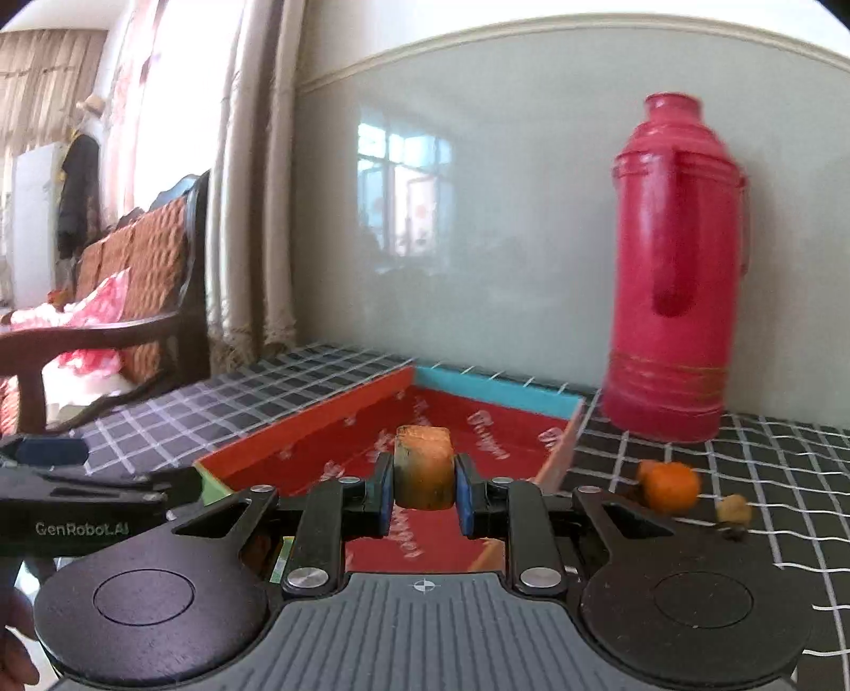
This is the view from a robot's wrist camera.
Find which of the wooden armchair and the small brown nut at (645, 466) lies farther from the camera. the wooden armchair
